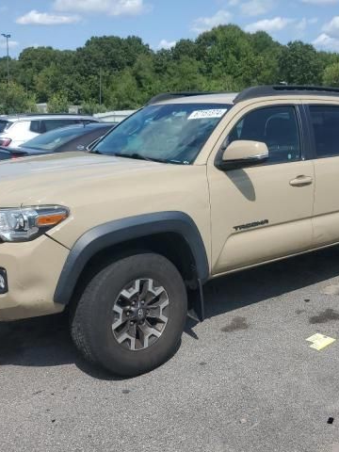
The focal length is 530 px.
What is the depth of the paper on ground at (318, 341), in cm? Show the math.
Endpoints: (310, 347), (330, 336)
Real size ≈ 18.5 cm
Apparent size = √((330 − 310)² + (347 − 336)²) = 23 px
Depth = focal length × real size ÷ apparent size = 530 × 18.5 ÷ 23 = 426.3 cm
